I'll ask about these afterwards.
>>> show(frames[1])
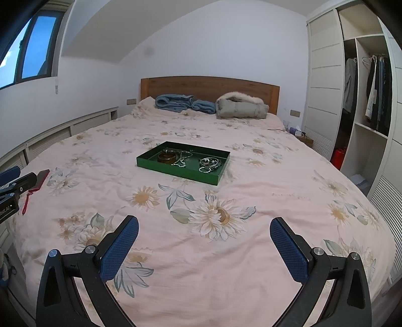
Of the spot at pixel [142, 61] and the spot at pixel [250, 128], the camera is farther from the spot at pixel [142, 61].
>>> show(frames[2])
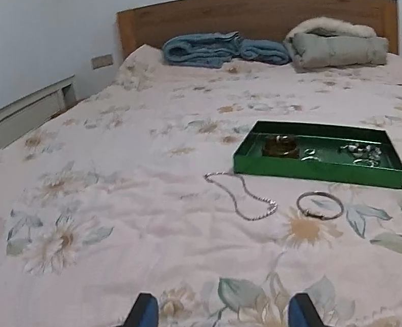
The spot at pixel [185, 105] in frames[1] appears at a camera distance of 1.57 meters.
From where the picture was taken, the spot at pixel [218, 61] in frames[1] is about 1.62 meters away.
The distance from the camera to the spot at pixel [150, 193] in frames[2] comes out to 0.53 meters.
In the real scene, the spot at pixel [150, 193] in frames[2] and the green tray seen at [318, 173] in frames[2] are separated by 0.28 meters, point to point.
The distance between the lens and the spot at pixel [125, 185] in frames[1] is 0.42 meters.
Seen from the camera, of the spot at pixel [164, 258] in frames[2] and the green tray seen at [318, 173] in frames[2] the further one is the green tray seen at [318, 173] in frames[2].
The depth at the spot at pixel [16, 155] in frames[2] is 0.81 meters.
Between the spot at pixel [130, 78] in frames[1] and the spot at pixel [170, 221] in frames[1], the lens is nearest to the spot at pixel [170, 221] in frames[1].
